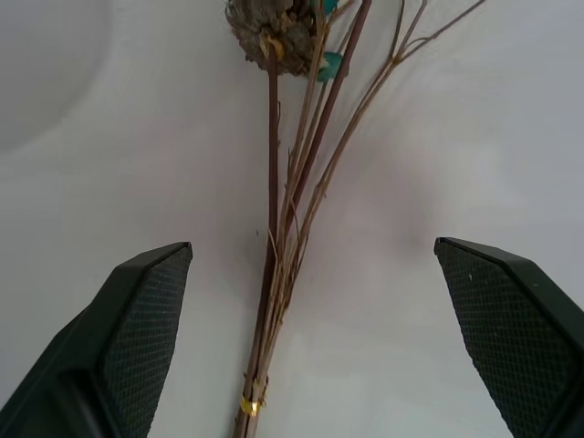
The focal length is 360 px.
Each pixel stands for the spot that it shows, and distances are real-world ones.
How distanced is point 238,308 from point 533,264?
0.280 ft

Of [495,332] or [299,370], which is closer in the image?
[495,332]

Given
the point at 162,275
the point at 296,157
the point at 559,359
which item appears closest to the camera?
the point at 559,359

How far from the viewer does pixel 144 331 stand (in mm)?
70

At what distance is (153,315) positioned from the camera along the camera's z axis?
75mm

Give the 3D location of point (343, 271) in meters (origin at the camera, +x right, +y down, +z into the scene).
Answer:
(0.019, 0.018, 0.121)

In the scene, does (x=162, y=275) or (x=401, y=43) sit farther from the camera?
(x=401, y=43)

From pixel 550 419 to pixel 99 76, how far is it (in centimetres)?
15.1

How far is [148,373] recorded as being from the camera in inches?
2.80

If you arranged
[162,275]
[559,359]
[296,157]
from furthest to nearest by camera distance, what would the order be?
[296,157], [162,275], [559,359]

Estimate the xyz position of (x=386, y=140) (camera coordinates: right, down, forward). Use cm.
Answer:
(3.3, -2.5, 11.7)

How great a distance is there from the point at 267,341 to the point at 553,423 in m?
0.08

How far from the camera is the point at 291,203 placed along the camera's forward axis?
0.11m

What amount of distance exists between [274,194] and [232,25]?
5.5cm

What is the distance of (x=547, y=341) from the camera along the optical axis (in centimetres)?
6.2

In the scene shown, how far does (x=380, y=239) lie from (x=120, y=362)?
0.09 m

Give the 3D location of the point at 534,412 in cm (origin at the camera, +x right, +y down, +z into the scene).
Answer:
(4.5, 3.6, 6.5)

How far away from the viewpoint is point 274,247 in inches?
4.42

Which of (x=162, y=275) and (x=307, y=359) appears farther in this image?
(x=307, y=359)

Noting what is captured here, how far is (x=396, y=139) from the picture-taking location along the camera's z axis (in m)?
0.12

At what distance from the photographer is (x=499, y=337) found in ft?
0.24

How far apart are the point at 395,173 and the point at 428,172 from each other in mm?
11

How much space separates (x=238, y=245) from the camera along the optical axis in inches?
4.77
